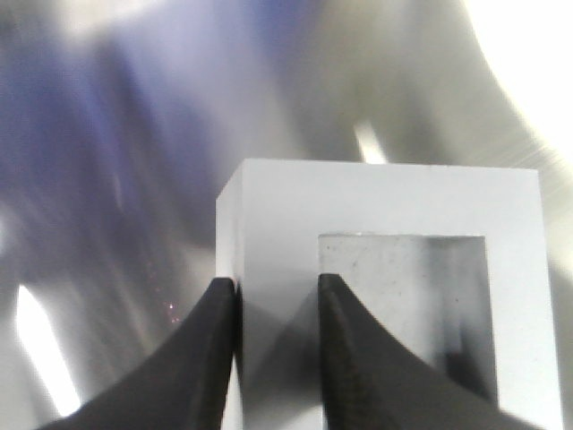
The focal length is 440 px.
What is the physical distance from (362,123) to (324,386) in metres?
0.316

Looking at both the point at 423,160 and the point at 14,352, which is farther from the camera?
the point at 423,160

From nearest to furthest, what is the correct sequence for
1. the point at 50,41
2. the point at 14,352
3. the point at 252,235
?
the point at 252,235
the point at 14,352
the point at 50,41

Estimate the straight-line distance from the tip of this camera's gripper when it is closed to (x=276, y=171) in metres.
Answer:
0.037

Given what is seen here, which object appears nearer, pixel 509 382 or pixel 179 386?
pixel 179 386

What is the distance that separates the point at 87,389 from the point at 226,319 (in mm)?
238

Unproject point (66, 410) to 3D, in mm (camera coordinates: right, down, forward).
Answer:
(-133, 136, 283)

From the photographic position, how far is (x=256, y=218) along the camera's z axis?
0.120m

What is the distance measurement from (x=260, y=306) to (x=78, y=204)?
25.5 centimetres

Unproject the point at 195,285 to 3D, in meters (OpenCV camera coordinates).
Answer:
(-0.057, 0.064, 0.316)

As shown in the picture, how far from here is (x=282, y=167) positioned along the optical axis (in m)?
0.124

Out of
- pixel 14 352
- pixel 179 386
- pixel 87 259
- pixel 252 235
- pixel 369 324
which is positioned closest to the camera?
pixel 179 386

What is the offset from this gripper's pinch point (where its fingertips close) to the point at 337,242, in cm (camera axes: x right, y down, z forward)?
(1.7, -1.7, 0.3)

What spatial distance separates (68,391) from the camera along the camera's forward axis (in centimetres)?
28.0

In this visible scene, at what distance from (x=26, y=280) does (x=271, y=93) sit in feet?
0.780

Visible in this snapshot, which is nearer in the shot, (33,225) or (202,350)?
(202,350)

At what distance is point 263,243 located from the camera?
118 millimetres

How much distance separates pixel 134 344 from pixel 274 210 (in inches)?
8.99

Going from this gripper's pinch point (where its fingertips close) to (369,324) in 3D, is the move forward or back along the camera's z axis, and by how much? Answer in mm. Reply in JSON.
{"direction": "back", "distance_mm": 26}

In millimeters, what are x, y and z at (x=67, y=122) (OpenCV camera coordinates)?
(-159, -56, 339)

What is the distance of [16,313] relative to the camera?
27.3 cm

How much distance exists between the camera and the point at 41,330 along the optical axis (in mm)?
277

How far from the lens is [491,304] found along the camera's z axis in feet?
0.413

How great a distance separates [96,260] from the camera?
1.029ft

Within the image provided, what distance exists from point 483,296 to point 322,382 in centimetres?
5.4

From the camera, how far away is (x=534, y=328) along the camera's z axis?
12.7cm

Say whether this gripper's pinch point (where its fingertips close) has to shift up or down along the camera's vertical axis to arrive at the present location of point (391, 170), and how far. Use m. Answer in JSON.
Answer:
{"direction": "up", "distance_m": 0.037}
